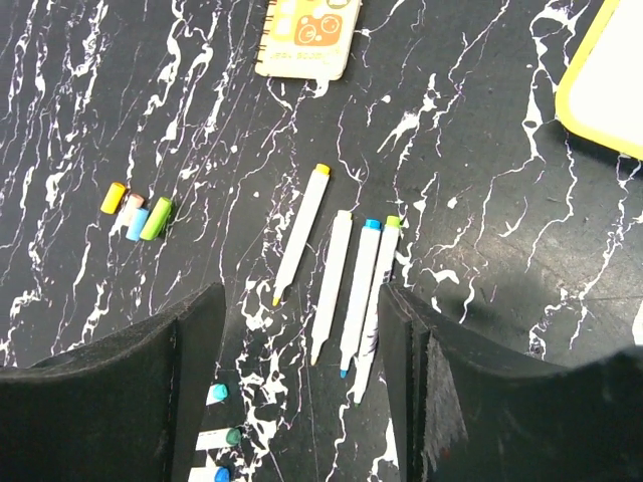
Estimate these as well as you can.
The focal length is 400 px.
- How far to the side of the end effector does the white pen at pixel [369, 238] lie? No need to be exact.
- right by 4 centimeters
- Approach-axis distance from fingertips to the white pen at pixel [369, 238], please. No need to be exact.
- 9 centimeters
